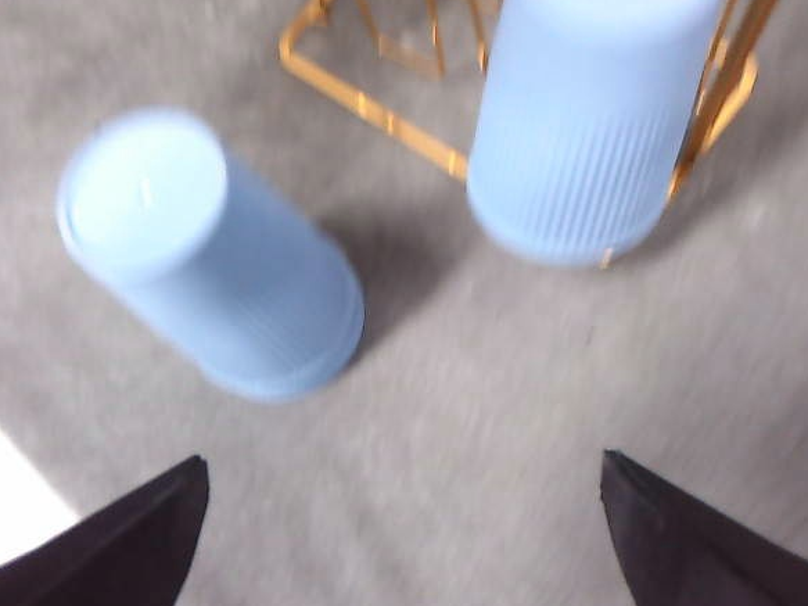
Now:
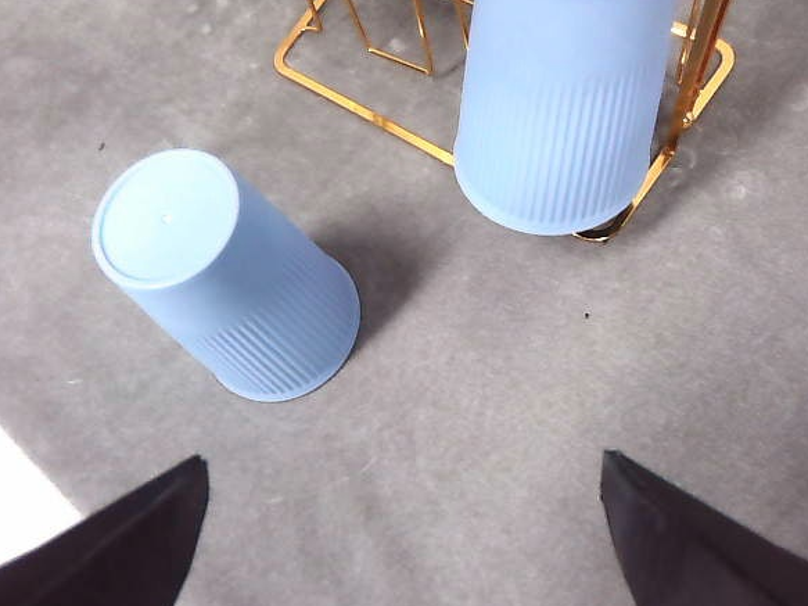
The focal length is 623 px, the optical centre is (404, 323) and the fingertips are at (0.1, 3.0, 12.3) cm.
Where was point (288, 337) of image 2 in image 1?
[284, 338]
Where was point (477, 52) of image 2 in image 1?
[495, 76]
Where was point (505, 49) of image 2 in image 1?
[526, 78]
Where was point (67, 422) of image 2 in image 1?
[56, 414]
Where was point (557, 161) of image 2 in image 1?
[576, 189]
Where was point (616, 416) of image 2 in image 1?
[616, 434]
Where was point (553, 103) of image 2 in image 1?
[575, 137]
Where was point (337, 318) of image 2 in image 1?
[337, 322]
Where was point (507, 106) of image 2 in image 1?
[528, 133]
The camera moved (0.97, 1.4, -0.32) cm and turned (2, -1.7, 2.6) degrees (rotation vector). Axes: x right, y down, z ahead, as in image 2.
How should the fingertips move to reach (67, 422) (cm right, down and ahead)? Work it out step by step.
In image 1: (56, 414)
Lens distortion: small
With the camera's turn undone = (56, 414) rotated by (-2, 1.7, -2.6) degrees = (83, 450)
Disparity in y = 450 - 422 = 28 px
Pixels from centre = 450 - 323 = 127 px
Depth = (focal length · move down - pixels from centre · move ahead) / disparity = (623 · 1.4 - 127 · (-0.32)) / 28 = (872.2 - (-40.64)) / 28 = 912.84 / 28 = 32.6 cm
Right of the camera ≈ -17.5 cm
Down from the camera ≈ 5.1 cm
Offset = (right, down, depth) - fingertips = (-17.5, 5.1, 32.6) - (0.1, 3.0, 12.3) = (-17.6, 2.1, 20.3) cm
If I closed now, would that point be between the fingertips? no
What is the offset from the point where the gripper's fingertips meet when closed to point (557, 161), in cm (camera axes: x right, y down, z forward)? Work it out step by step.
In image 1: (576, 189)
Lens distortion: small
With the camera's turn undone = (576, 189) rotated by (-2, 1.7, -2.6) degrees = (589, 202)
Disparity in y = 202 - 161 = 41 px
Pixels from centre = 202 - 323 = -121 px
Depth = (focal length · move down - pixels from centre · move ahead) / disparity = (623 · 1.4 - (-121) · (-0.32)) / 41 = (872.2 - 38.72) / 41 = 833.48 / 41 = 20.3 cm
Right of the camera = (x - centre x) · depth / focal length = (557 - 404) · 20.3 / 623 = 5.0 cm
Down from the camera = (y - centre y) · depth / focal length = (161 - 323) · 20.3 / 623 = -5.3 cm
Offset = (right, down, depth) - fingertips = (5.0, -5.3, 20.3) - (0.1, 3.0, 12.3) = (4.9, -8.3, 8.0) cm
If I closed now, would that point be between the fingertips? no
